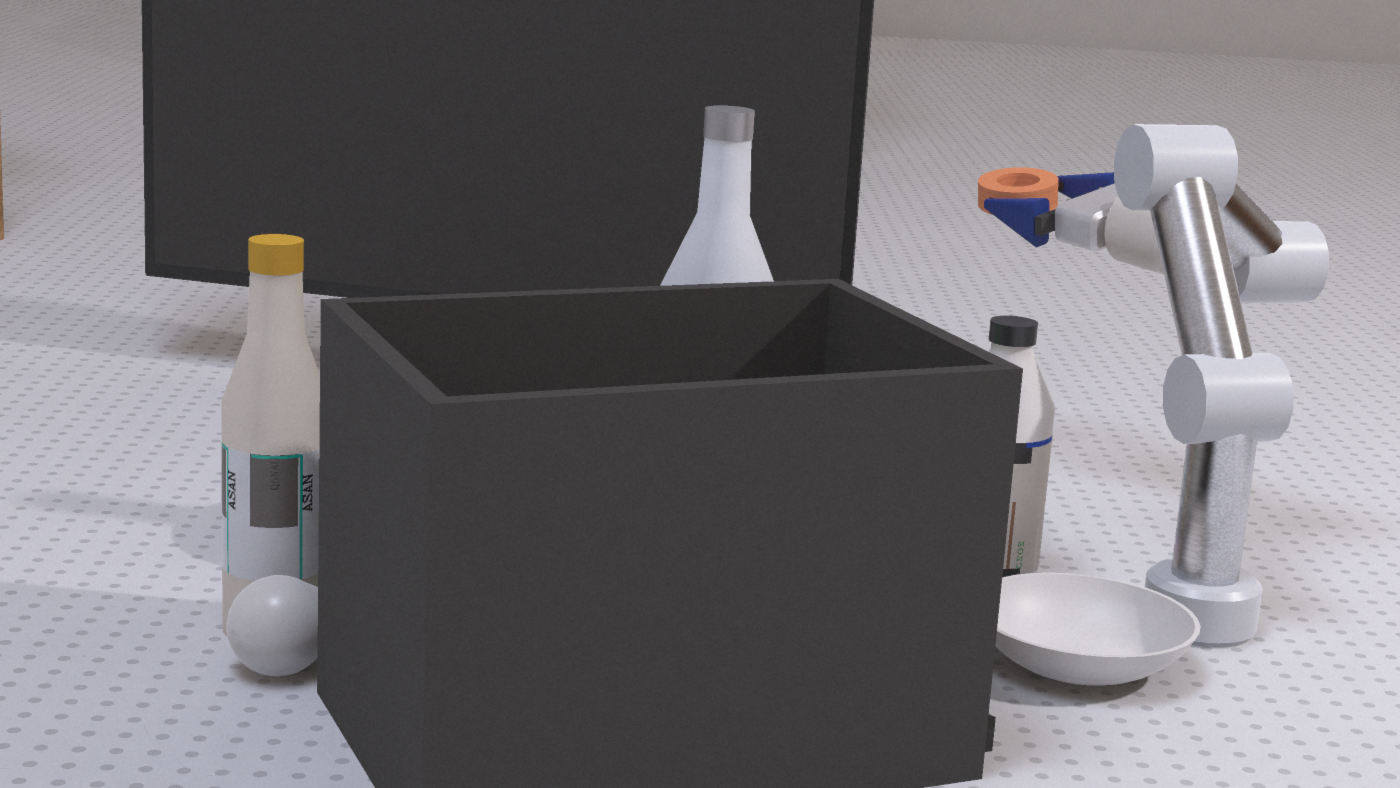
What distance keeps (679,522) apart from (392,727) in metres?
0.17

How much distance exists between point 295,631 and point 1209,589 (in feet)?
1.79

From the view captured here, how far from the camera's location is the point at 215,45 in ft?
5.57

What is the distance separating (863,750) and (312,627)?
0.31 metres

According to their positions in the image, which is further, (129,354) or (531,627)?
(129,354)

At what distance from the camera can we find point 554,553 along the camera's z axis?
38.27 inches

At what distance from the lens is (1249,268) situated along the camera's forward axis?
1380 mm

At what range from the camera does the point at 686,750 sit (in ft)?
3.38

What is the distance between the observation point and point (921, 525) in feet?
3.44

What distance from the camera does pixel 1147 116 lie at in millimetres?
3662

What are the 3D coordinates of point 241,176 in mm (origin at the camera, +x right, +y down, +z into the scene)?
(-369, -175, 1722)

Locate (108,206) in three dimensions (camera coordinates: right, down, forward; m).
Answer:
(-0.667, -0.212, 2.413)

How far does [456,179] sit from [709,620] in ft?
2.46

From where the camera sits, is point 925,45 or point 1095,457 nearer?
point 1095,457

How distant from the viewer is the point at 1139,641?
1.28 meters

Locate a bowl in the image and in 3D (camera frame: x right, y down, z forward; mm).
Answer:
[1090, 628], at (237, 143, 1300)

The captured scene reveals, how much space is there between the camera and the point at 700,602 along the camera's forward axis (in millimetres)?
1010

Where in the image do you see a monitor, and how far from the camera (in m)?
(492, 137), 1.667 m

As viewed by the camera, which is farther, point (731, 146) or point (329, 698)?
point (731, 146)
